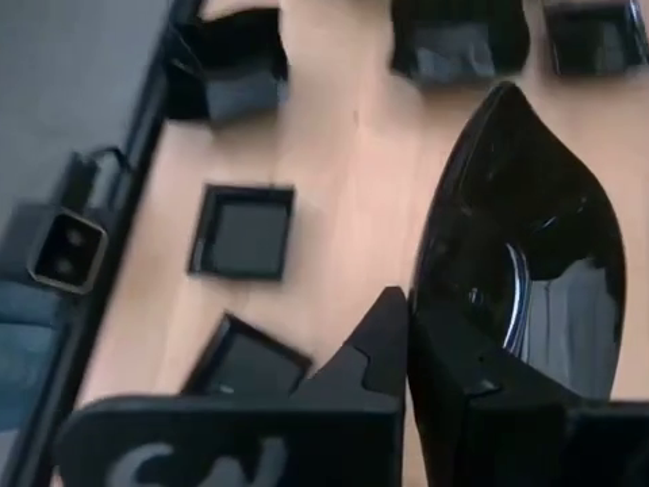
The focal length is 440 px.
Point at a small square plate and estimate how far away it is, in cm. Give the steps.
Position in the image: (245, 218)
Edge pixels: (234, 278), (247, 188)
Apparent size = √((247 - 234)² + (278 - 188)²) = 91 px
Real size ≈ 5.9 cm
Distance from the camera = focal length × real size / apparent size = 440 × 5.9 / 91 = 28.5 cm
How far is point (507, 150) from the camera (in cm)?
12.7
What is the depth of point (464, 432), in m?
0.064
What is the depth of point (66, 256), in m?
0.259
